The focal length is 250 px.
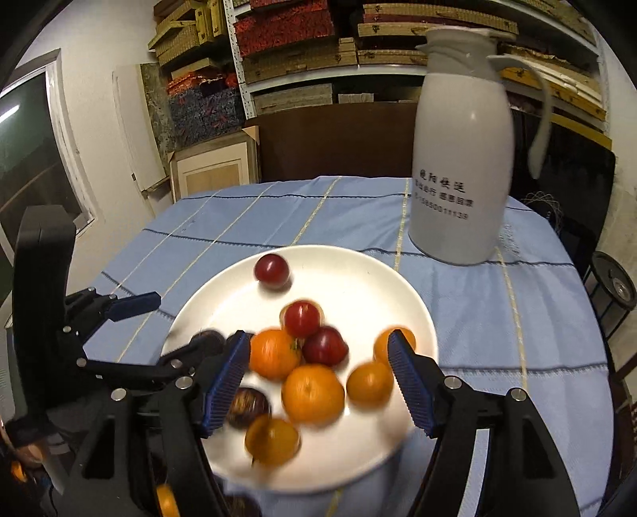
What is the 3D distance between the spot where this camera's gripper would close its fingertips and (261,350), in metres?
0.071

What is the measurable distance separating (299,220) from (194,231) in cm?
22.9

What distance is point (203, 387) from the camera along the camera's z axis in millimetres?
73

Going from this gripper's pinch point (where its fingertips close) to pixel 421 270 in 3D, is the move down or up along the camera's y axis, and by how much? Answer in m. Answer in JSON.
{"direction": "up", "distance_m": 0.037}

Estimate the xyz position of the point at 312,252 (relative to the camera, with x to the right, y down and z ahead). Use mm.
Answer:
(-9, -22, 292)

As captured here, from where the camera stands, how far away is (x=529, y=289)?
22.4 cm

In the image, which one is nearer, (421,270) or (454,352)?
(454,352)

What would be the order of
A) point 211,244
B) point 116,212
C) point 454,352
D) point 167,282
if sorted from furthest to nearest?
1. point 116,212
2. point 211,244
3. point 167,282
4. point 454,352

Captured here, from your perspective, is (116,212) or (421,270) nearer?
(421,270)

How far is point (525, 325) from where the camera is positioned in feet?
0.637

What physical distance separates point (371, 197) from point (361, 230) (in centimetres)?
10.9

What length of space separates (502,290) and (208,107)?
4.971ft

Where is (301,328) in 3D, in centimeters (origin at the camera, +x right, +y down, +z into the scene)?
(-1.4, 4.3, 17.8)

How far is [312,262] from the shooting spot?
292 millimetres

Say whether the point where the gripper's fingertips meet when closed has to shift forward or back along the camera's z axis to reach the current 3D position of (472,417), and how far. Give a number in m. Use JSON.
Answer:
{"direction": "back", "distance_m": 0.074}

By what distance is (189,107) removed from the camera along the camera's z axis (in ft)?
3.500

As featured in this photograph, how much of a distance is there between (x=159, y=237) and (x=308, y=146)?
79.7 centimetres

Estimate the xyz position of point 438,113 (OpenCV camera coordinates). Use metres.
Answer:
(0.128, -0.169, 0.202)

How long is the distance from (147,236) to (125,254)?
74 millimetres

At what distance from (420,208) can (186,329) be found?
1.024 ft

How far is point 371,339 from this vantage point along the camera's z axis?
0.223 meters

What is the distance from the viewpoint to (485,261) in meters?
0.283

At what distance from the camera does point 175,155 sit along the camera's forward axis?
3.828 feet

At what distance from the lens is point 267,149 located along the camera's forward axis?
1066mm

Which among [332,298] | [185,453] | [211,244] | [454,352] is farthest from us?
[211,244]

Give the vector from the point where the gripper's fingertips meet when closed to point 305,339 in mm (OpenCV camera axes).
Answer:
(-13, 18, 60)

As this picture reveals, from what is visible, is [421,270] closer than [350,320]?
No
